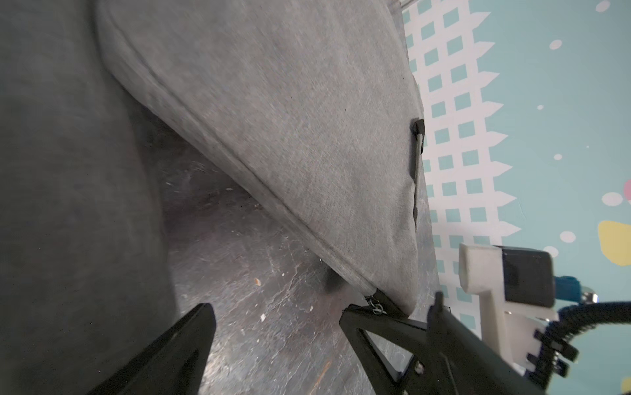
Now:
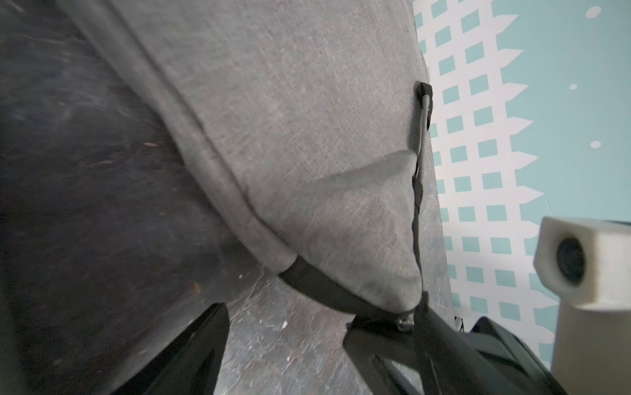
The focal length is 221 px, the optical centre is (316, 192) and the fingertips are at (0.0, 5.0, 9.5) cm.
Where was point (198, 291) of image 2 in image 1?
[259, 284]
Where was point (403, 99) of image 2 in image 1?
[403, 140]
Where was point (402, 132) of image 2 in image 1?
[403, 167]
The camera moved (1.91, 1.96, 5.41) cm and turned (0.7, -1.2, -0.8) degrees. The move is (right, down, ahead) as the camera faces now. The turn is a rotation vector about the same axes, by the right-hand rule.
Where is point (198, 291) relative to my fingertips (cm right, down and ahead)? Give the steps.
In image 1: (259, 284)
Lens distortion: small
Corrected for the turn = (259, 284) rotated by (-0.7, 1.2, 0.8) degrees = (262, 286)
Shift in x = 262 - 198 = 64 px
Pixels from centre = 262 - 316 = -54 px
Depth = (focal length · move right - pixels from centre · move ahead) / shift = (221 · 1.91 - (-54) · 5.41) / 64 = (422.11 - (-292.14)) / 64 = 714.25 / 64 = 11.2 cm
Right of the camera ≈ -6.0 cm
Down from the camera ≈ 4.7 cm
Offset = (right, down, depth) - fingertips = (-6.0, 4.7, 11.2) - (0.0, 5.0, 9.5) = (-6.0, -0.3, 1.7) cm
Is that point where the fingertips would close? no
